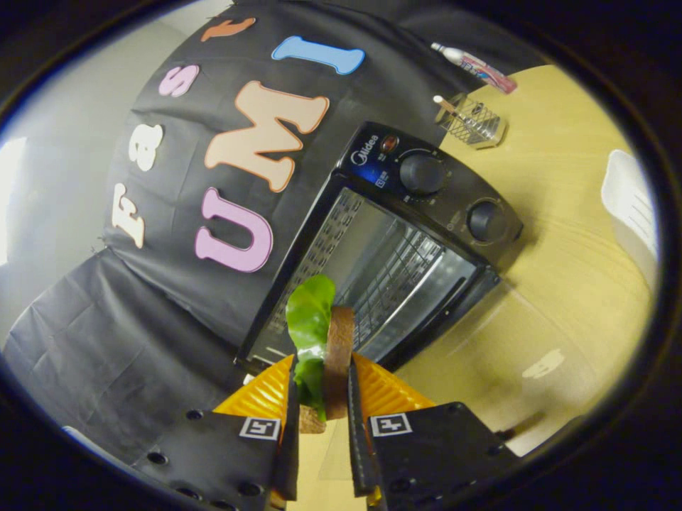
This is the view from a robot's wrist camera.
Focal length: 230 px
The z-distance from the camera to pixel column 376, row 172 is 0.171 m.
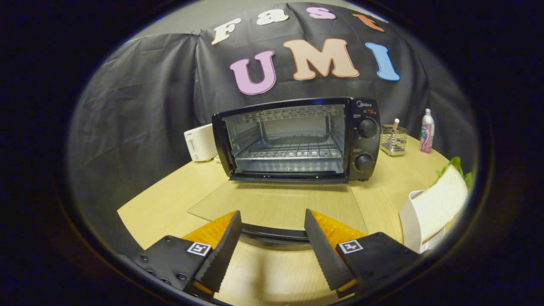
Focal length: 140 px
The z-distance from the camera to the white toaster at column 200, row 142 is 0.548 m.
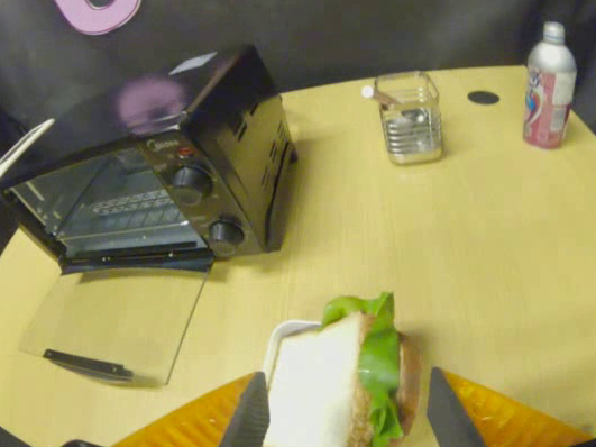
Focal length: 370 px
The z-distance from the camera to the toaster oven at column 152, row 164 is 0.307 m.
